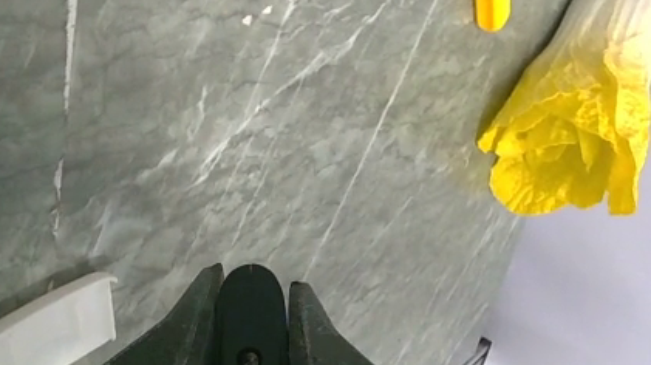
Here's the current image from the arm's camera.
Operator: On which side should I place a label so it stays clear of the white cover plate near (42, 333), right or left?
Robot: right
Operator: Sliding the white cover plate near (42, 333) straight sideways out of the frame, which way is the longer trip, right or left?
Robot: right
